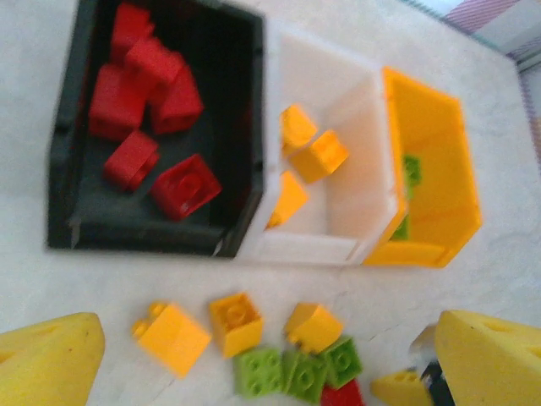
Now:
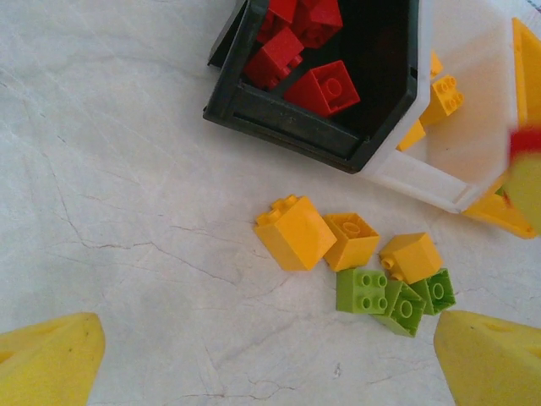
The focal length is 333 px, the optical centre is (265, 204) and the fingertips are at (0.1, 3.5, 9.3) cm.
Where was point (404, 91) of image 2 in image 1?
[250, 190]
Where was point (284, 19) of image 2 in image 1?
[130, 123]
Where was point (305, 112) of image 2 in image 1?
[155, 222]
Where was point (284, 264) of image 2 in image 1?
[167, 367]
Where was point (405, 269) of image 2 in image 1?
[308, 339]
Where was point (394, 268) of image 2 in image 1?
[299, 339]
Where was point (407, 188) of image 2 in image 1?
[291, 260]
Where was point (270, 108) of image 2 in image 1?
[114, 230]
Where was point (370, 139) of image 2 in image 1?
[233, 231]
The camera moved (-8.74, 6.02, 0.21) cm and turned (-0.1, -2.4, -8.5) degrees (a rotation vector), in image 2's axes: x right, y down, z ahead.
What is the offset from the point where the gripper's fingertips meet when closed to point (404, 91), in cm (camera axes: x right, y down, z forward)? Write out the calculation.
Match in image 1: (250, 190)
Lens distortion: small
Without the rotation = (250, 190) rotated by (0.1, 2.4, 8.5) degrees = (266, 188)
Shift in x = 266 - 404 = -138 px
Pixels from centre = 266 - 265 = 1 px
Depth = (focal length * move right - pixels from centre * move ahead) / shift = (333 * (-8.74) - 1 * 0.21) / (-138) = (-2910.42 - 0.21) / (-138) = -2910.63 / (-138) = 21.1 cm
Right of the camera = (x - centre x) * depth / focal length = (404 - 265) * 21.1 / 333 = 8.8 cm
Down from the camera = (y - centre y) * depth / focal length = (91 - 204) * 21.1 / 333 = -7.2 cm
From the fingertips = (right, down, depth) - fingertips = (8.8, -7.2, 21.1) - (0.1, 3.5, 9.3) = (8.7, -10.7, 11.8) cm
Between the fingers? no
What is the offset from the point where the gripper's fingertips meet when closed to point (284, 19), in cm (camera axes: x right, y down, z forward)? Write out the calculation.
Match in image 1: (130, 123)
Lens distortion: small
Without the rotation = (130, 123) rotated by (0.1, 2.4, 8.5) degrees = (159, 106)
Shift in x = 159 - 284 = -125 px
Pixels from centre = 159 - 265 = -106 px
Depth = (focal length * move right - pixels from centre * move ahead) / shift = (333 * (-8.74) - (-106) * 0.21) / (-125) = (-2910.42 - (-22.26)) / (-125) = -2888.16 / (-125) = 23.1 cm
Right of the camera ~ 1.3 cm
Down from the camera ~ -13.0 cm
From the fingertips = (right, down, depth) - fingertips = (1.3, -13.0, 23.1) - (0.1, 3.5, 9.3) = (1.2, -16.5, 13.8) cm
Between the fingers? no
